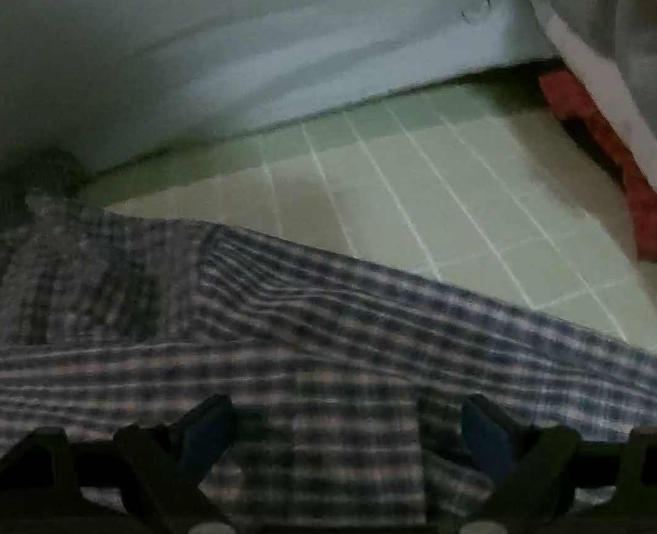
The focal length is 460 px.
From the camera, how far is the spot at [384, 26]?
~30.7 cm
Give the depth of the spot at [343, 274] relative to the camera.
~23.4 cm
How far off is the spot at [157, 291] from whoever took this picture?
~23.6 cm
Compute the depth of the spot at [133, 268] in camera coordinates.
~25.1 cm
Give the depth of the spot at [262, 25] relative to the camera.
~28.4 cm
